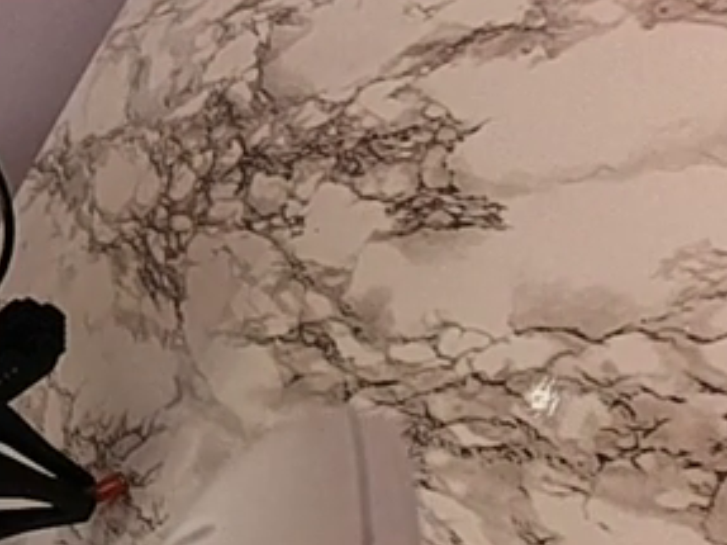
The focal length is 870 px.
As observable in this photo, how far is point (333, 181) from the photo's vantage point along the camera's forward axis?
42.7 cm

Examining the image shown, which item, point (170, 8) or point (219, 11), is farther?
point (170, 8)

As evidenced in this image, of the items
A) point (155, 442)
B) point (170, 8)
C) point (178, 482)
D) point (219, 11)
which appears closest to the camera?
point (178, 482)

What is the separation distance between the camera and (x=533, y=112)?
0.356m

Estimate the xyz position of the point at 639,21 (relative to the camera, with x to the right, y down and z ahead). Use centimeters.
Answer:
(11.5, -10.1, 33.7)

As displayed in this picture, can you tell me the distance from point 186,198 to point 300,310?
15.8 cm

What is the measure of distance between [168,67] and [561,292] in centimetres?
41.9

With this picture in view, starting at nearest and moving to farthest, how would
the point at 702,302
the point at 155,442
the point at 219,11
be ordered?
the point at 702,302 → the point at 155,442 → the point at 219,11

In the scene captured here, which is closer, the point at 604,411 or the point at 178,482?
the point at 604,411

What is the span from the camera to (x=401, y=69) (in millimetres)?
432

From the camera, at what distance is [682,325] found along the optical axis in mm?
269

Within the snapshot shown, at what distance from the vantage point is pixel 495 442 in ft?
0.973

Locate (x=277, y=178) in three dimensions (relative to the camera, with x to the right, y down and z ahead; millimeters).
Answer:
(-45, -50, 462)

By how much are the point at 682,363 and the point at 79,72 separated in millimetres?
719

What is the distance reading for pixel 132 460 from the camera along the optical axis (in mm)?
434

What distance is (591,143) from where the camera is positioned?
0.328 m

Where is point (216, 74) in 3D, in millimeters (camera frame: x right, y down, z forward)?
(-96, -133, 570)

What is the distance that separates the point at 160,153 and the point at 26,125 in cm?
30.6

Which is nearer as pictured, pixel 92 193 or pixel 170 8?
pixel 92 193

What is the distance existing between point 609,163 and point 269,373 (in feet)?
0.581

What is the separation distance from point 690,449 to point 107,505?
30.3 cm

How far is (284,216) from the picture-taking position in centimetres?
44.2

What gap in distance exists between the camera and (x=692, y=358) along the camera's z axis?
0.857ft
